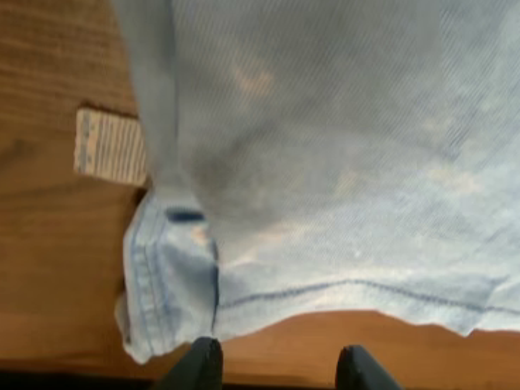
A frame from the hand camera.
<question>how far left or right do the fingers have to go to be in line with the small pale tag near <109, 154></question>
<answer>left by 0.05 meters</answer>
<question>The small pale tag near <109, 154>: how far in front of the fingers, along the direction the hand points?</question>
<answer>around 0.06 meters</answer>
